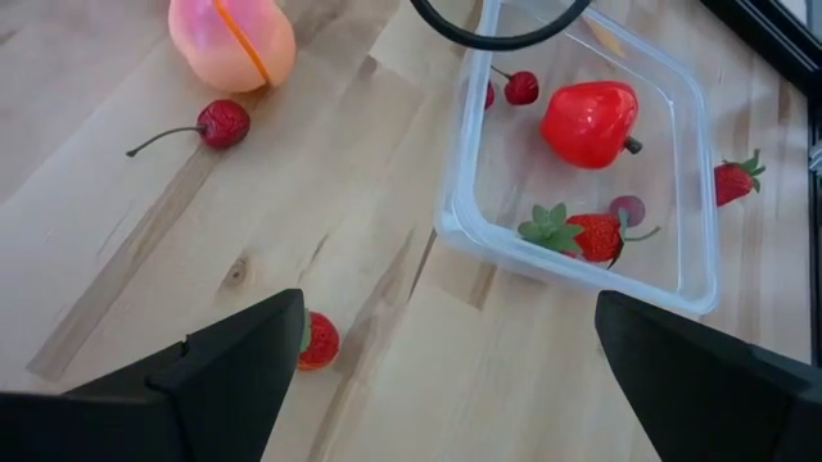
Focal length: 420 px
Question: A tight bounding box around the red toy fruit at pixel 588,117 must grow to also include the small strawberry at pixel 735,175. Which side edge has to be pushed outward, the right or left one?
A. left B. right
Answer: B

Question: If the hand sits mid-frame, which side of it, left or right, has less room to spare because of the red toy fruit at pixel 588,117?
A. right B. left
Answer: A

